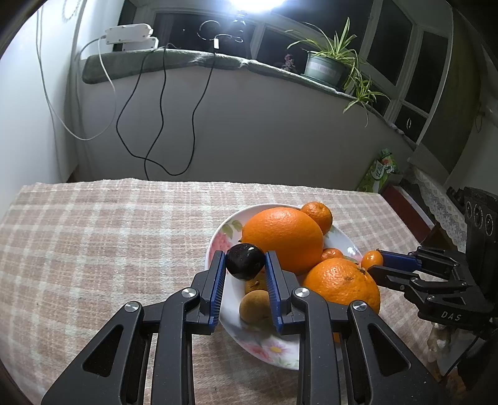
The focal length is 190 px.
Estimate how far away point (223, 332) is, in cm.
13.5
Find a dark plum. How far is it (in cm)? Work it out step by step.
Location: (245, 261)
Endpoints: (229, 249), (259, 272)
Span in pixels = √((259 − 229)² + (272 − 249)²) = 38 px
Real span ≈ 2.4 cm
Depth = focal length × real span / span in pixels = 190 × 2.4 / 38 = 12.0 cm
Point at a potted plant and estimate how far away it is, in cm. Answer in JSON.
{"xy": [325, 62], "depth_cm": 46.1}
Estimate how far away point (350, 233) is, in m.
0.27
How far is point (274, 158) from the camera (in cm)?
62.0
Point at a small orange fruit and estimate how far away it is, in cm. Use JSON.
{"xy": [372, 259], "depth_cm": 14.9}
